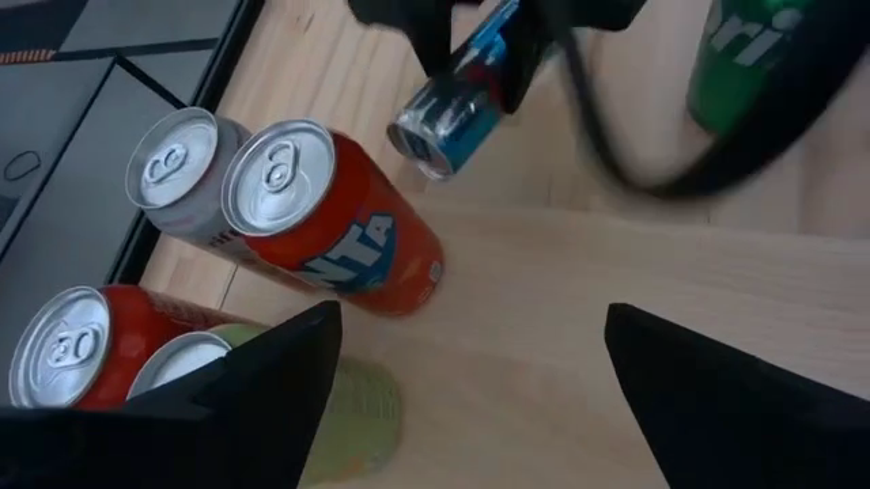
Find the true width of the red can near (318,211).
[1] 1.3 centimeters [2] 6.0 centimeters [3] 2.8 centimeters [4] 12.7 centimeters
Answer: [2] 6.0 centimeters
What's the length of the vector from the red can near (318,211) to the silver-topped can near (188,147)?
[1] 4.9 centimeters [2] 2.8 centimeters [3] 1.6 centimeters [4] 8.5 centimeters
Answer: [4] 8.5 centimeters
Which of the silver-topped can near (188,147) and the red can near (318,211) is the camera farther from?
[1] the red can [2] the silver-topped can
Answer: [2] the silver-topped can
